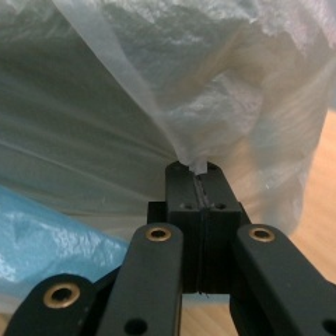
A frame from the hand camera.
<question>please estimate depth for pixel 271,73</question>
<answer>0.102 metres.</answer>
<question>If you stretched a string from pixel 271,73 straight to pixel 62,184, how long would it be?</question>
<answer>0.103 metres.</answer>
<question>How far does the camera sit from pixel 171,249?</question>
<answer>0.066 metres.</answer>
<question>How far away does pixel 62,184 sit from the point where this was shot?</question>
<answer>0.144 metres.</answer>
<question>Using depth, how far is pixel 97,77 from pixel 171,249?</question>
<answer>0.062 metres.</answer>
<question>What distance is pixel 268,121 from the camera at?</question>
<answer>0.118 metres.</answer>
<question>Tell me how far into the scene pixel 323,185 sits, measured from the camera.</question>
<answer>0.322 metres.</answer>
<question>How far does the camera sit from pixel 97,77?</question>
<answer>0.098 metres.</answer>
